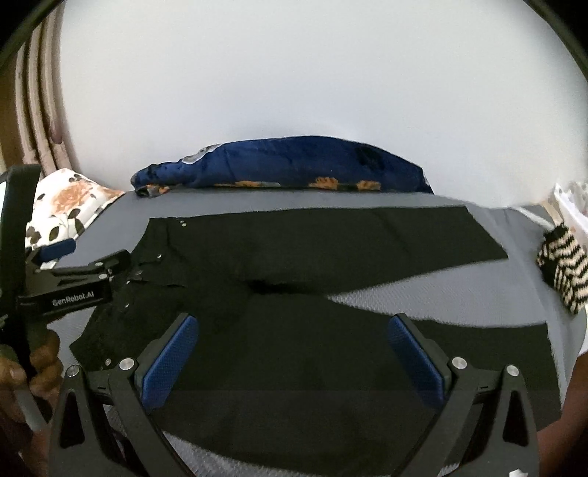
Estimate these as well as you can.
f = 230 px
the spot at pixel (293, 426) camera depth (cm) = 16.5
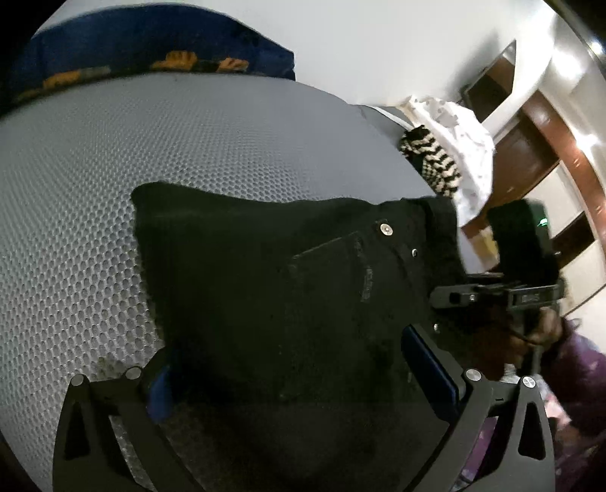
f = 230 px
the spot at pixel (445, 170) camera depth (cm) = 64.2
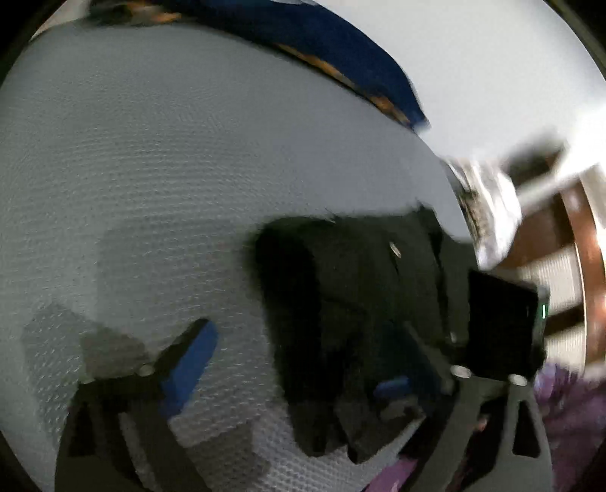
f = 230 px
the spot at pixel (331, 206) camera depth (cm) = 21.4
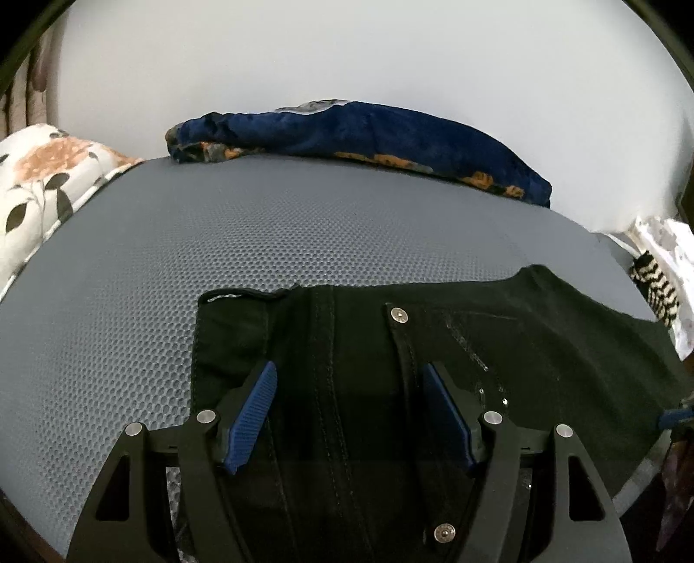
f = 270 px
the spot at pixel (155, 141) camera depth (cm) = 41.5
